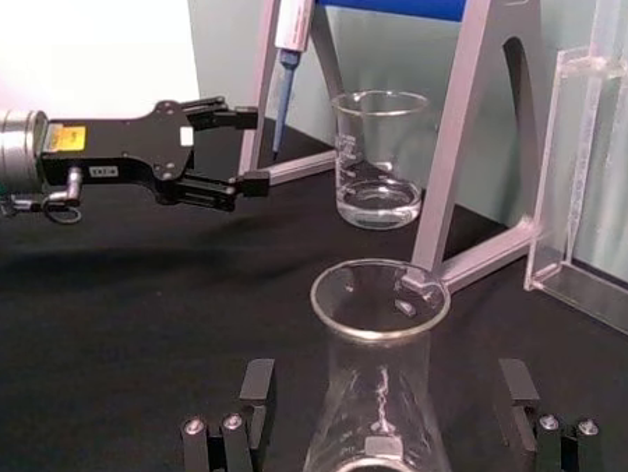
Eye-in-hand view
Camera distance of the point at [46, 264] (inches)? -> About 19.7 inches.
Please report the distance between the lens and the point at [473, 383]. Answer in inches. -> 13.6 inches from the camera.
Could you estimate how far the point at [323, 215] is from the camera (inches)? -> The camera is 22.3 inches from the point at [323, 215].
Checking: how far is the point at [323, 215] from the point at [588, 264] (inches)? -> It comes to 10.1 inches.
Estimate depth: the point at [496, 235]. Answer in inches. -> That's 20.5 inches.
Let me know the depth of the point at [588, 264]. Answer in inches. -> Somewhere near 18.0 inches.
